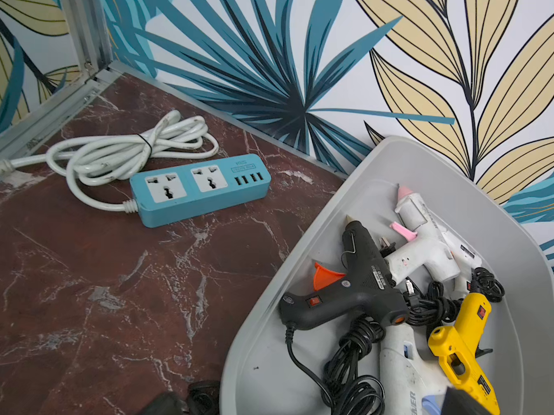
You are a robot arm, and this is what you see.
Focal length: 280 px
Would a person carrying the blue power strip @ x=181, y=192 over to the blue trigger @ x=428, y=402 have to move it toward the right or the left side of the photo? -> right
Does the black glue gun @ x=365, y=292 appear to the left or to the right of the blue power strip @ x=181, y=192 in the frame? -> right
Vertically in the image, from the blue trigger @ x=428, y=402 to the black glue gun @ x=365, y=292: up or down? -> up
